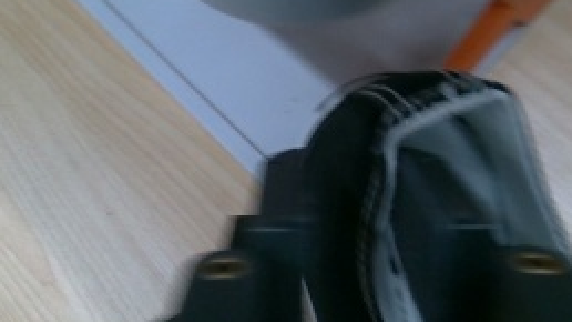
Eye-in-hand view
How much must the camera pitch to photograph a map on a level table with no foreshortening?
17°
